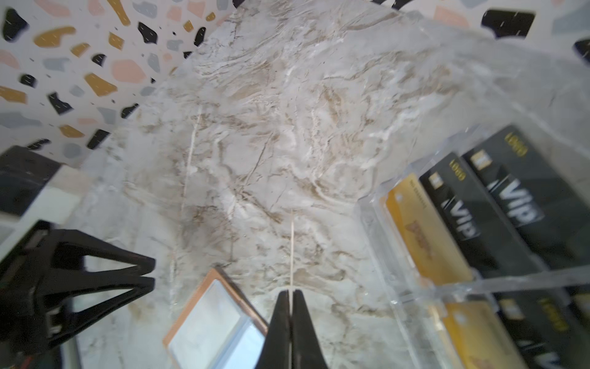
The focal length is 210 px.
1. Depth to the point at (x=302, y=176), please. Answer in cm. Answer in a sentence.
The point at (x=302, y=176) is at a depth of 29.3 cm.
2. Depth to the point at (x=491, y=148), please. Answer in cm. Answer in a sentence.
The point at (x=491, y=148) is at a depth of 14.8 cm.
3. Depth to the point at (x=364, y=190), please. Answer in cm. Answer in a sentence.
The point at (x=364, y=190) is at a depth of 26.2 cm.
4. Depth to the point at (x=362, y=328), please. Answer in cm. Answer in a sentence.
The point at (x=362, y=328) is at a depth of 21.3 cm.
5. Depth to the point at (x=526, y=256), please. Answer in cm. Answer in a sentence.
The point at (x=526, y=256) is at a depth of 12.9 cm.
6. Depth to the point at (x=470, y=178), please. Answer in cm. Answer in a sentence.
The point at (x=470, y=178) is at a depth of 14.8 cm.
